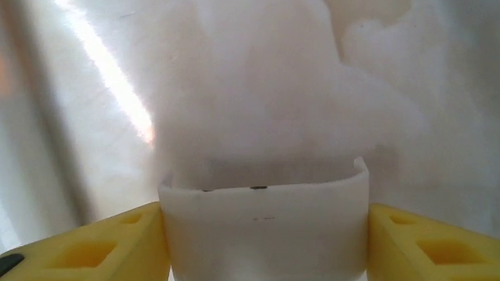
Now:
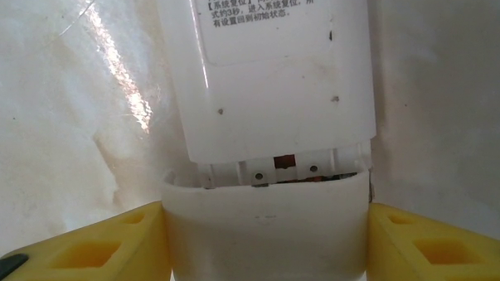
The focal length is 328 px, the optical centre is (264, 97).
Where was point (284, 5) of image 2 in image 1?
out of view
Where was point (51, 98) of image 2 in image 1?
out of view
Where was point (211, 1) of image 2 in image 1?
out of view
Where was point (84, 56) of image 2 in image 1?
out of view
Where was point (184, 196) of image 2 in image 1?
moved
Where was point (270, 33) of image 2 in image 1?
out of view
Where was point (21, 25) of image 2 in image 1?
out of view
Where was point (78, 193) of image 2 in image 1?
out of view
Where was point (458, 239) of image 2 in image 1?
on the gripper
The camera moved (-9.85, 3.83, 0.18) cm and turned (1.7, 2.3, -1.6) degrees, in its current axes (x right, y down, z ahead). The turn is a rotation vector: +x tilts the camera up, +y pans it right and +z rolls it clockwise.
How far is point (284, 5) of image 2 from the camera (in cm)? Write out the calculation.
In image 1: out of view, so can't triangulate
Depth ≈ 7.8 cm
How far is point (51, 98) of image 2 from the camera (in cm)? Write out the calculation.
In image 1: out of view, so can't triangulate
Depth ≈ 10.1 cm
